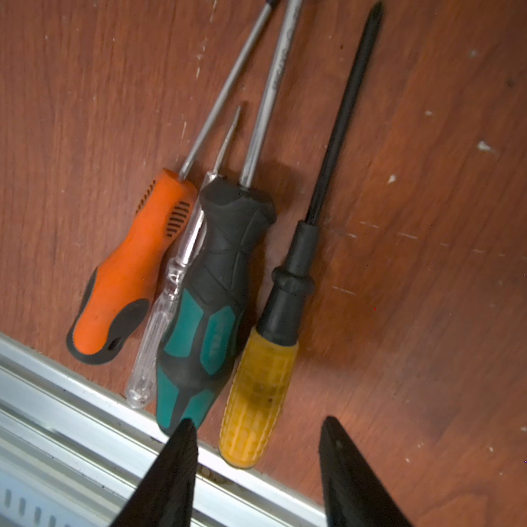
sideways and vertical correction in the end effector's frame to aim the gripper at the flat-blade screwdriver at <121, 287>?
You'd move 0.056 m to the left and 0.029 m up.
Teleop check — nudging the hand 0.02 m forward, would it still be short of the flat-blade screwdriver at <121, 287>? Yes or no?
yes
